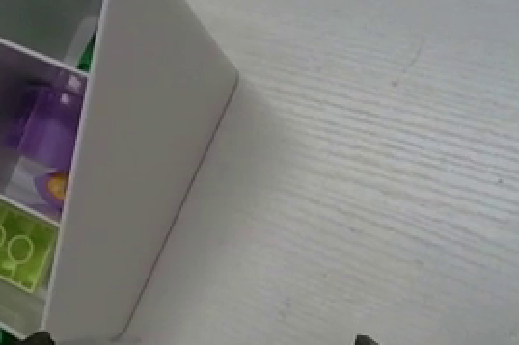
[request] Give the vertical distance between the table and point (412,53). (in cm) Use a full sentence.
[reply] Measured up from the table, point (412,53) is at 0.0 centimetres.
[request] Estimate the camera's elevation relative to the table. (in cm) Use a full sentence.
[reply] The camera is 32.7 centimetres above the table.
